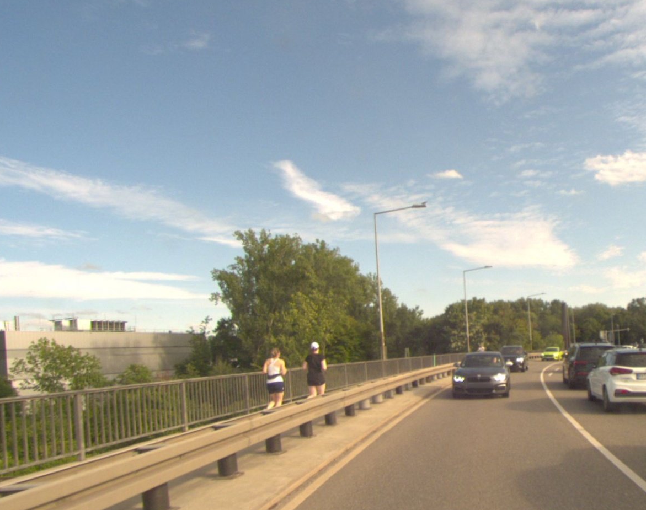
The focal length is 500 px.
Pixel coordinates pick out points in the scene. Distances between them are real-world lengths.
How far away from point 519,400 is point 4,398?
248 feet

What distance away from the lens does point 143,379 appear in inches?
2521

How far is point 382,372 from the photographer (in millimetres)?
23318

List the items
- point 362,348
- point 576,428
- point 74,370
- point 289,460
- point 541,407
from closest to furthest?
point 289,460 → point 576,428 → point 541,407 → point 74,370 → point 362,348

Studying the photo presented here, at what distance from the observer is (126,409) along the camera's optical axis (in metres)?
8.85

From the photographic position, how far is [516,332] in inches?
2495

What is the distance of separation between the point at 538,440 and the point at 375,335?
68.2m

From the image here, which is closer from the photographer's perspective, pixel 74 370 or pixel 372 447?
pixel 372 447

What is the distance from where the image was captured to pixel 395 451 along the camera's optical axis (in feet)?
25.5

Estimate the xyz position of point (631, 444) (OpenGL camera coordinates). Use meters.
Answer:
(5.07, -3.02, -6.98)

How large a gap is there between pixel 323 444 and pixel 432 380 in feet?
46.2

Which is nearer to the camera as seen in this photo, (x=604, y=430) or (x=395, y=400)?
(x=604, y=430)

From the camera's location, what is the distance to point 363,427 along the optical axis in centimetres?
1003

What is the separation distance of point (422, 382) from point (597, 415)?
949 centimetres

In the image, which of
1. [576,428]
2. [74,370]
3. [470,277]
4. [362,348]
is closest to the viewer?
[576,428]

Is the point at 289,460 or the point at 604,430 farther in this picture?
the point at 604,430

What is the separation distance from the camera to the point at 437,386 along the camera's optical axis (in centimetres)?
1891

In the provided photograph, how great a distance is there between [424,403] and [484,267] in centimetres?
3183

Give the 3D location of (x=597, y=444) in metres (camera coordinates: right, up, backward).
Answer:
(4.53, -3.03, -7.14)

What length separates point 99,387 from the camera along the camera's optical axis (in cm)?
6629

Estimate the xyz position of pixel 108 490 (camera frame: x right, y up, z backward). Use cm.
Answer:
(-144, -166, -378)

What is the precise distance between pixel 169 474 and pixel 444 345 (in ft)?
219

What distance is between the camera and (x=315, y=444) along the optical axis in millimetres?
8366
